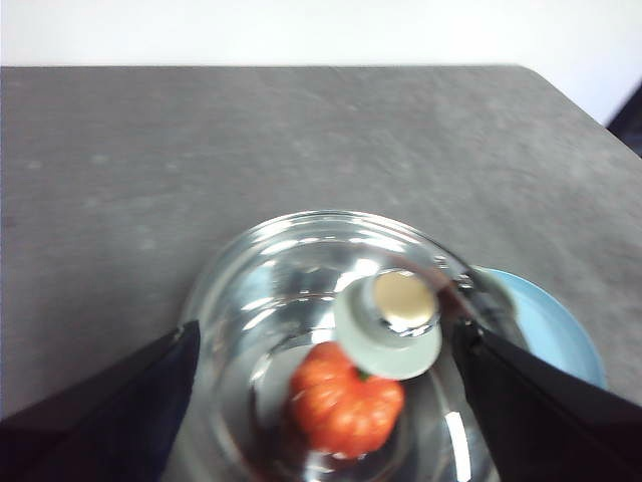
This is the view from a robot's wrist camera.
Which sideways move, left or right, lines the gripper up with the green knob?
right
The green knob won't move. To reach it, does the pumpkin go up or down in the image?
up
